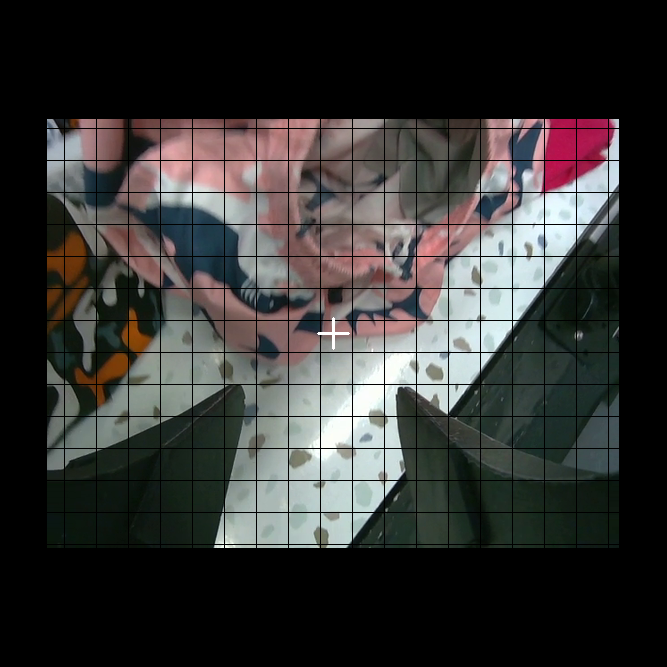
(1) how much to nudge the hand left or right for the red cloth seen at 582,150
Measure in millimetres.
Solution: right by 286
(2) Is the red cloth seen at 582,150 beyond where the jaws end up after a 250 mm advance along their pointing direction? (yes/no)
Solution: yes
